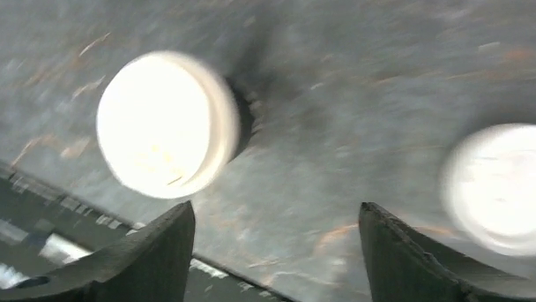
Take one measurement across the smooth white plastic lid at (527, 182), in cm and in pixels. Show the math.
Actual size ≈ 9.2 cm
Endpoints: (527, 124), (527, 255)
Size in pixels = 255 − 124 = 131 px
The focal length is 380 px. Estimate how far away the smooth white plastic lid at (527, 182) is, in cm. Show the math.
Distance = focal length × actual size / size in pixels = 380 × 9.2 / 131 = 26.7 cm
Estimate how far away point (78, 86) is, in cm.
37.8
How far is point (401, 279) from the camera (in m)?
0.097
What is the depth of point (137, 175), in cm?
23.9
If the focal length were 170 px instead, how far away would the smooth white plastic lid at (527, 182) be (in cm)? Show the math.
Distance = focal length × actual size / size in pixels = 170 × 9.2 / 131 = 11.9 cm
